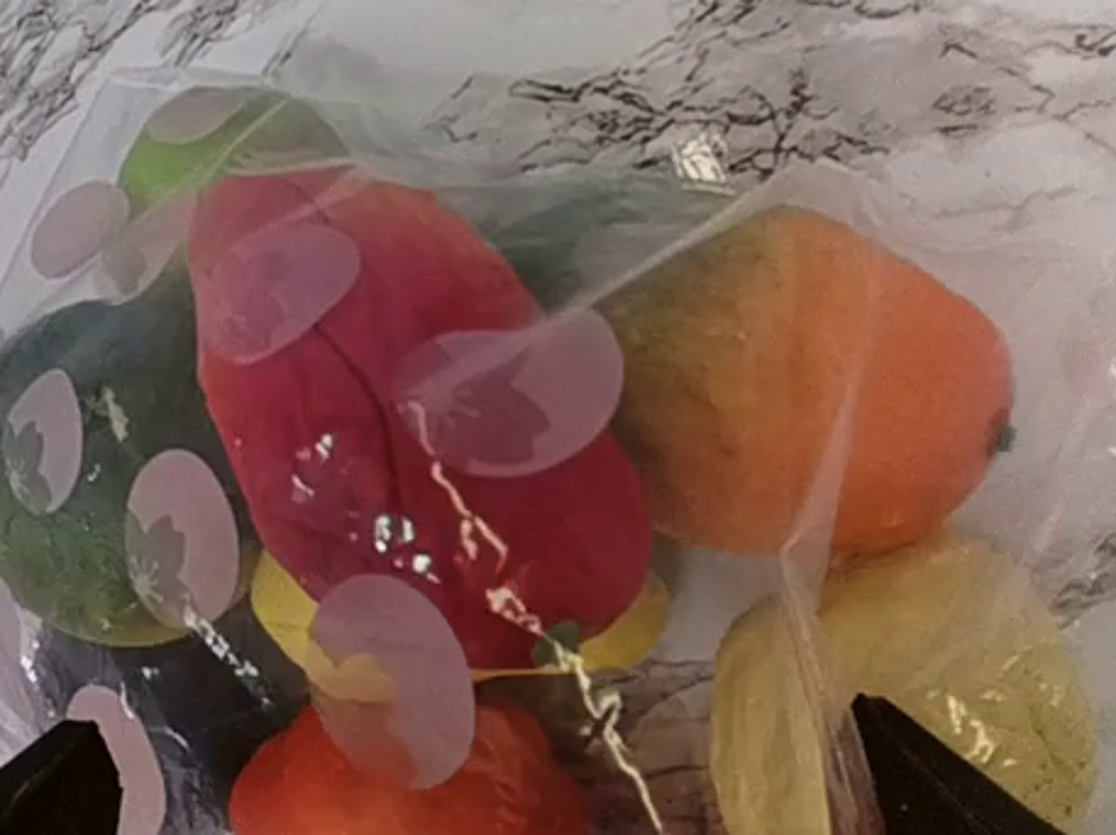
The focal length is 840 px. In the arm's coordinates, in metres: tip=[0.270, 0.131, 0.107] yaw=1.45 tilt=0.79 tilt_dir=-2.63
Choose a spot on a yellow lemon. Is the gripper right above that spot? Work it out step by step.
Yellow lemon: pixel (934, 628)
Where the gripper would land: (695, 628)
Gap right in the picture: about 0.053 m
Gap up in the picture: about 0.007 m
Picture right, in the arm's axes = (cos(yaw), sin(yaw)) = (cos(1.45), sin(1.45)) = (0.121, 0.993)
Picture up, in the arm's axes = (-sin(yaw), cos(yaw)) = (-0.993, 0.121)
Move = gap right * picture right + gap up * picture up = 0.053 * (0.121, 0.993) + 0.007 * (-0.993, 0.121) = (-0.001, 0.053) m
Goal = tip + move = (0.270, 0.131) + (-0.001, 0.053) = (0.269, 0.184) m
Distance to move = sqrt((-0.001)^2 + 0.053^2) = 0.053 m
Lined up (within 0.02 m)? 0.053 >= 0.02, so no
